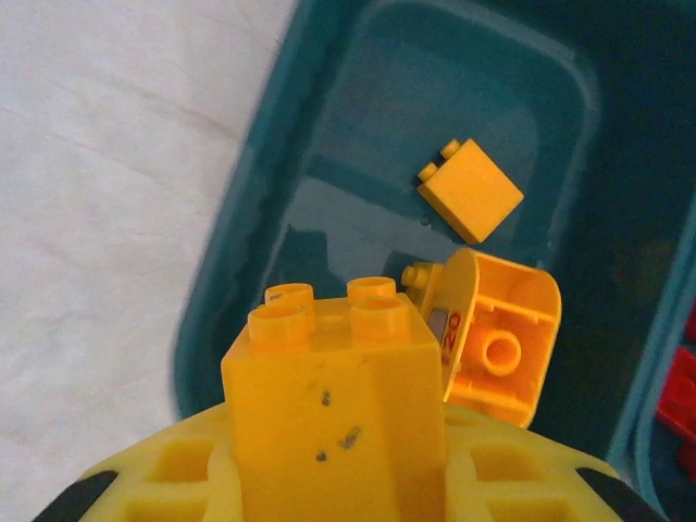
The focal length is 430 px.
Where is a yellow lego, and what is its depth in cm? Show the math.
Pixel: (470, 190)
Endpoints: (442, 164), (501, 222)
Apparent size = √((501 - 442)² + (222 - 164)²) = 83 px
Actual size ≈ 3.9 cm
Distance = focal length · actual size / apparent size = 430 · 3.9 / 83 = 20.2 cm
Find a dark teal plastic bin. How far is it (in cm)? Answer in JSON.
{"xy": [573, 91], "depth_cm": 21.8}
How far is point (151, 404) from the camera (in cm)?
19.9
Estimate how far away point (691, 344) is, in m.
0.222
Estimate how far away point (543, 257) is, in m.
0.218
